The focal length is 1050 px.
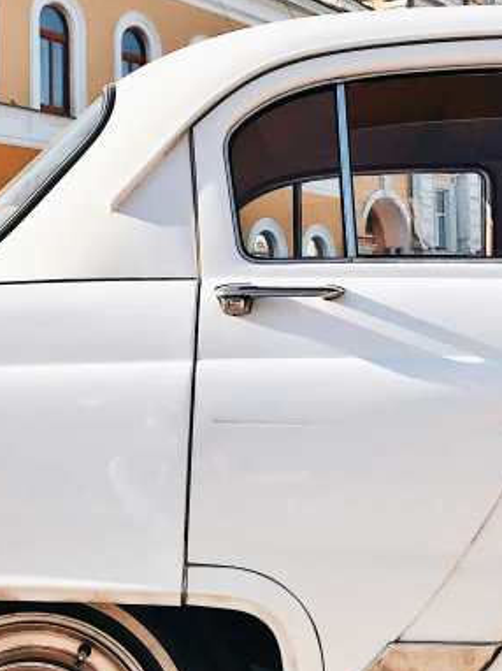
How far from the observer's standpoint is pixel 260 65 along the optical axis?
2.15 meters

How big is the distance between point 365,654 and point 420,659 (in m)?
0.10

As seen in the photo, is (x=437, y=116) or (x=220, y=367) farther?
(x=437, y=116)

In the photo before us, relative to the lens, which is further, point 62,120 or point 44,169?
point 62,120

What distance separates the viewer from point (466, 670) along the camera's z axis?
1981mm

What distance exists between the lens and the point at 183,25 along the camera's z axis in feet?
76.2

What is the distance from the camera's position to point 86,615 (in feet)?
6.83

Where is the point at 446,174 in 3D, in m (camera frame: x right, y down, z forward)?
(0.53, -0.44, 2.85)

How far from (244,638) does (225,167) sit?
970mm

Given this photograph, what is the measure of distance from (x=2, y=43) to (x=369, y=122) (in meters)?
18.4

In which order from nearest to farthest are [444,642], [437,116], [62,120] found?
[444,642] → [437,116] → [62,120]

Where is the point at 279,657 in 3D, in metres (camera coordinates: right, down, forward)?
(0.06, 0.64, 2.19)

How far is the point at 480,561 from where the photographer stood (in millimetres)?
1948

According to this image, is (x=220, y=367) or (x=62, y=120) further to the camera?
(x=62, y=120)

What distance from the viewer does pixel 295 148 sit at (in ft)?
7.63

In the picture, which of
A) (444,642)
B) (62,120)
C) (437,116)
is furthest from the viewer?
(62,120)

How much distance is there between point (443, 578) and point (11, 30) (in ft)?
63.1

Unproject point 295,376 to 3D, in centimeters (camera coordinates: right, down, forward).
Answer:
(8, 7, 199)

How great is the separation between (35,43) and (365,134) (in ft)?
61.9

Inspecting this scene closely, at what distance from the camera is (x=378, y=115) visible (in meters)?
2.35

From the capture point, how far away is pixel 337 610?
1.97 meters

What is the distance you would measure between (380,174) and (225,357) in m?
0.76

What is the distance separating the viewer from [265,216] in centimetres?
234
